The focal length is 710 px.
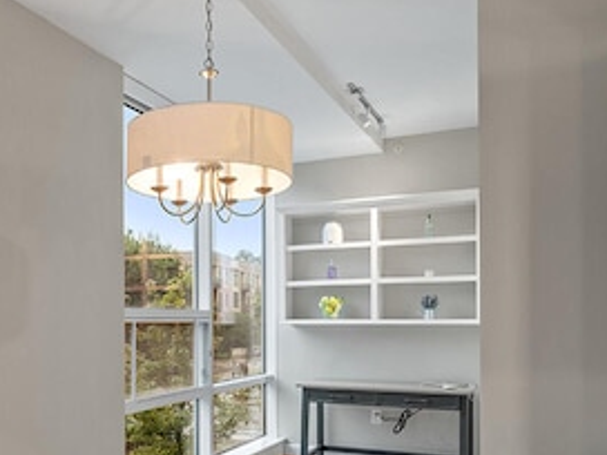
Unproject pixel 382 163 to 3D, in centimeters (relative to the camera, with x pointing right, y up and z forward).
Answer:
(60, 49, 624)

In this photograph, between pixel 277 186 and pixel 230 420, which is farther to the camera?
pixel 230 420

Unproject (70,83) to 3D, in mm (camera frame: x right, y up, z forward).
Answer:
(-1181, 728, 3553)

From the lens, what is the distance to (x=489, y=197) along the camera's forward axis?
3.34 m

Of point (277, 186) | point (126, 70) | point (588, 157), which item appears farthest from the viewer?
point (126, 70)

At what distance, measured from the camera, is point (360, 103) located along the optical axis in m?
5.17

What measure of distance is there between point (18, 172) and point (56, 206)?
31 centimetres

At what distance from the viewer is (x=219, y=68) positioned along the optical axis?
13.7 ft

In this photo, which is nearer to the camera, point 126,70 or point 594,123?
point 594,123

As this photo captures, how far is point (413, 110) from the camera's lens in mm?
5449

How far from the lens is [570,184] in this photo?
10.6 feet

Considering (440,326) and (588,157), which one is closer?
(588,157)

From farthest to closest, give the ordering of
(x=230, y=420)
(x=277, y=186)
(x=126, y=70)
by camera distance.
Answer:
(x=230, y=420)
(x=126, y=70)
(x=277, y=186)

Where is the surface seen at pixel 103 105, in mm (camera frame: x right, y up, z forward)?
(-1089, 659, 3837)

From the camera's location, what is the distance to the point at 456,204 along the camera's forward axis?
6.10 m

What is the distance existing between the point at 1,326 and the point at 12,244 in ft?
1.24

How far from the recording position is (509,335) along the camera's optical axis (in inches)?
128

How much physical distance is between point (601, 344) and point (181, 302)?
2.66 metres

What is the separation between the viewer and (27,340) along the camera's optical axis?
3.05 m

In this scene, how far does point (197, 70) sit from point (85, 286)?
1.46 m

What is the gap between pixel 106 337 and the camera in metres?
3.68

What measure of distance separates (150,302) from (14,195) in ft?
5.10

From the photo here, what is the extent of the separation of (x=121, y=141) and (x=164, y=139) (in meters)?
2.17
